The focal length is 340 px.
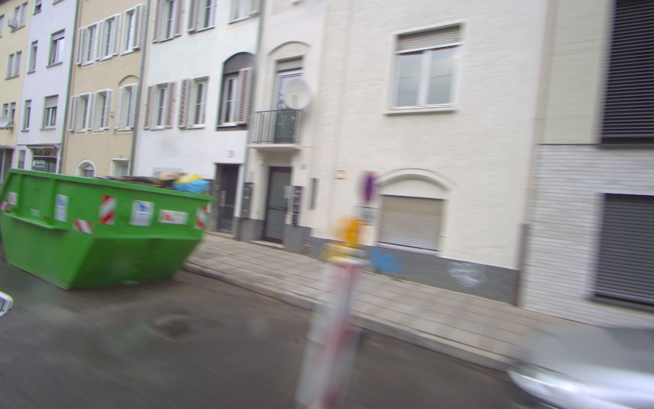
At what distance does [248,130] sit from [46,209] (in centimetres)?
615

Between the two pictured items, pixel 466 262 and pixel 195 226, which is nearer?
pixel 195 226

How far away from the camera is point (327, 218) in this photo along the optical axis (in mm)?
8360

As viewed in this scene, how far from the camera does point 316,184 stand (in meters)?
9.00

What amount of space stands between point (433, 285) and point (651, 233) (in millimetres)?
3478

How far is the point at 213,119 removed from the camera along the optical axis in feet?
36.2

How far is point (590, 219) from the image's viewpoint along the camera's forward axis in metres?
5.53

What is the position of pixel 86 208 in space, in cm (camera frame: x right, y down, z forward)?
(-307, -7, 426)

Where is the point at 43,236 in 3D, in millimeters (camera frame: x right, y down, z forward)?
(-4076, 307, 4811)

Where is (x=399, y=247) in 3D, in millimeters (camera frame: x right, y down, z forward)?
(1572, 710, 7419)

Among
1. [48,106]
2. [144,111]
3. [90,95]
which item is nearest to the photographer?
[144,111]

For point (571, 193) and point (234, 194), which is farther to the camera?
point (234, 194)

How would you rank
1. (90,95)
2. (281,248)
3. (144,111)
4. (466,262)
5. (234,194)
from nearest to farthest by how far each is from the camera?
(466,262) → (281,248) → (234,194) → (144,111) → (90,95)

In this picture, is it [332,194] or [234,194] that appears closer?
[332,194]

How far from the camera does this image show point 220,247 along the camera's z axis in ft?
26.9

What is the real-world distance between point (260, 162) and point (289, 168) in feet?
3.09

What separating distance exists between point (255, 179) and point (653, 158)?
8591mm

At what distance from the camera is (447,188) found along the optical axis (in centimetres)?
711

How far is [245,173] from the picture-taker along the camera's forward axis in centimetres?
1001

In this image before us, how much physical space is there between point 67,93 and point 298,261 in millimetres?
16944

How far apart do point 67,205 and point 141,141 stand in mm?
10062

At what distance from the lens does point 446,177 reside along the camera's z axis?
7.01 m

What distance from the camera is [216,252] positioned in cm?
756
